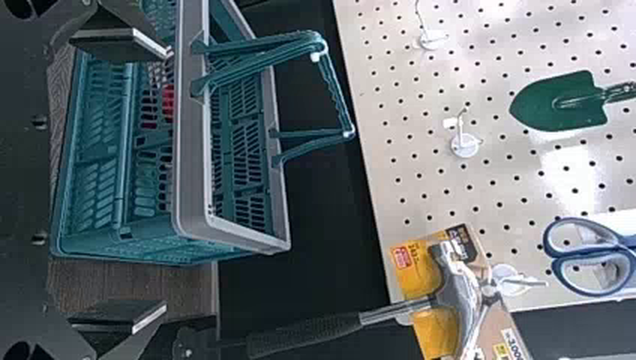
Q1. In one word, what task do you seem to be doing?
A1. Shopping

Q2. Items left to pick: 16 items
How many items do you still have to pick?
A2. I still have 16 items left to pick.

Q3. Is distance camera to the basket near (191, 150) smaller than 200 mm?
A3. No

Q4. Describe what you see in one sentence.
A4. I see a teal shopping basket with a grey rim next to a white pegboard where a hammer, a pair of scissors and a green trowel are displayed.

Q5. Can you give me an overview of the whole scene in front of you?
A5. The view looks sideways, with my gripper's dark fingers at the left edge near a teal basket that has something red inside. To the right is a white perforated board with hooks, along with a green trowel and blue-handled scissors. A hammer with a dark handle lies across the lower part of the view, attached to yellow packaging.

